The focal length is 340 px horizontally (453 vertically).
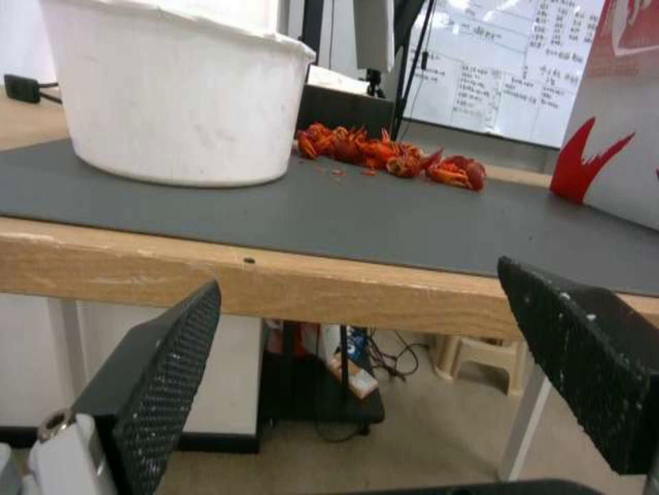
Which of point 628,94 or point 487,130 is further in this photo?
point 487,130

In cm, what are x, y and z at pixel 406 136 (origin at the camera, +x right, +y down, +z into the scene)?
(63.9, -70.2, 277.0)

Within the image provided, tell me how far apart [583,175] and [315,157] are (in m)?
0.41

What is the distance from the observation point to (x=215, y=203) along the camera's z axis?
0.23m

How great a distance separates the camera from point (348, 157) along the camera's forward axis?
0.47 m

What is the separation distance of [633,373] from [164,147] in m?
0.25

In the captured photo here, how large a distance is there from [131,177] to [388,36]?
1.15m

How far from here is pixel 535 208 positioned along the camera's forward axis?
16.20 inches

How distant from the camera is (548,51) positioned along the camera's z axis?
2477 mm

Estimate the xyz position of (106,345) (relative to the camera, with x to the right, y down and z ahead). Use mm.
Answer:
(-603, 194, 886)

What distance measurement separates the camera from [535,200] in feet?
1.53

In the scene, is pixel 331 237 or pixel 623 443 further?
pixel 331 237

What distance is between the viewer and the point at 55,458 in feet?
0.18

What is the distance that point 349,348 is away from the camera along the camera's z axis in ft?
4.47

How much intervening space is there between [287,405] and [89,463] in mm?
1126

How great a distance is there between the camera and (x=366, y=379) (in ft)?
4.06

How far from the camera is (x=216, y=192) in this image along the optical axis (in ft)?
0.83

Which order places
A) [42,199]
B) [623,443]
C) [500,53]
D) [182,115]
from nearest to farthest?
[623,443], [42,199], [182,115], [500,53]

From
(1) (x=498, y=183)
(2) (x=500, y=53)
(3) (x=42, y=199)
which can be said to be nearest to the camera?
(3) (x=42, y=199)

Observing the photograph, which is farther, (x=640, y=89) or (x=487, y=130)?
(x=487, y=130)

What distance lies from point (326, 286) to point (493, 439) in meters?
1.33

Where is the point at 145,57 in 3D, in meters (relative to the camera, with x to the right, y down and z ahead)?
(-0.117, -0.091, 0.209)
